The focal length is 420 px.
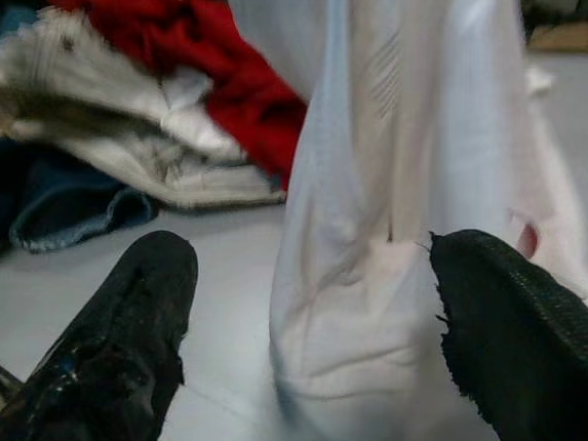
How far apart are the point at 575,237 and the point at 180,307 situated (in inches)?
10.92

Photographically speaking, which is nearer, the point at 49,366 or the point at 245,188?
the point at 49,366

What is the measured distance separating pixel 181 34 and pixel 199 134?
9.9cm

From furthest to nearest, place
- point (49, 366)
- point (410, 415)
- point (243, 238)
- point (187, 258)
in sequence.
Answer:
point (243, 238) > point (410, 415) > point (187, 258) > point (49, 366)

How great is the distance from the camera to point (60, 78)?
0.30m

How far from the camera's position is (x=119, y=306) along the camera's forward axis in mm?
67

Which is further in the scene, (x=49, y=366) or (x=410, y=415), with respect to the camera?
(x=410, y=415)

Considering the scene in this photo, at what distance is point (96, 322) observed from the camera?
63 mm

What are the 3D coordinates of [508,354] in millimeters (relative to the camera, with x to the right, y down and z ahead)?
(37, 23, 71)

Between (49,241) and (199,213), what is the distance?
0.386ft

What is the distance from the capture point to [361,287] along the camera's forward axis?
232mm

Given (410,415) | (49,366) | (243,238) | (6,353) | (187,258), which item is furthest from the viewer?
(243,238)

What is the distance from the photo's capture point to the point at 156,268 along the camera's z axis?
0.263ft

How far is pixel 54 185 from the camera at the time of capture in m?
0.31

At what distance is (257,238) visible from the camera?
0.31 meters

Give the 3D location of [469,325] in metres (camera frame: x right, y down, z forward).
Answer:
(0.036, 0.021, 0.084)

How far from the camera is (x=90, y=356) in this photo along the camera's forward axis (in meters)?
0.06

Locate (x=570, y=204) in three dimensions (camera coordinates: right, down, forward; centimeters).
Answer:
(20.3, -1.2, 30.4)

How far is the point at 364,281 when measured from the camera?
0.769ft

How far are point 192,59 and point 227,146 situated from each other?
0.09m

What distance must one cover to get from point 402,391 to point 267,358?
0.236 ft

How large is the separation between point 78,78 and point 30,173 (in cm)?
8.8
